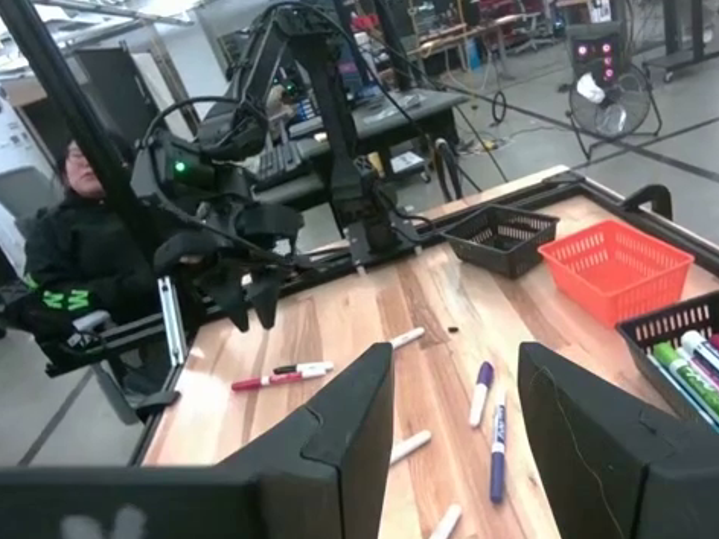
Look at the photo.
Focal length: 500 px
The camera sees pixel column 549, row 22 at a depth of five hundred five centimetres.
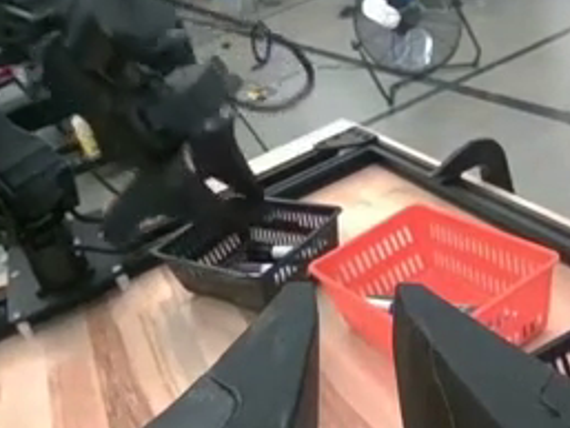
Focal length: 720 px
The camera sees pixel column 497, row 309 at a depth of forty-five centimetres.
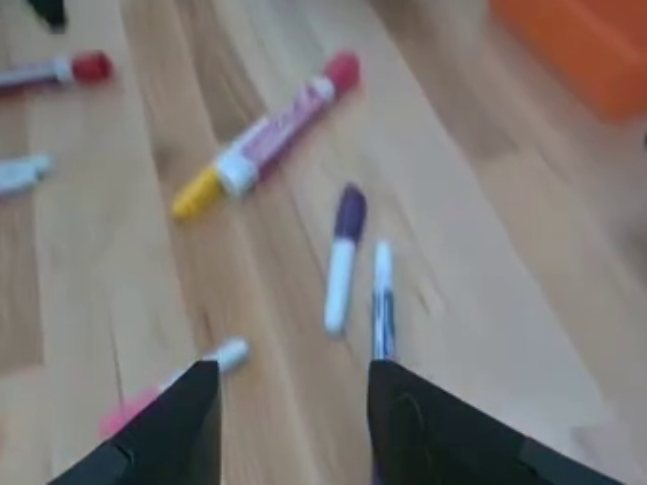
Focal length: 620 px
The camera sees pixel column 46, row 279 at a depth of thirty-six centimetres.
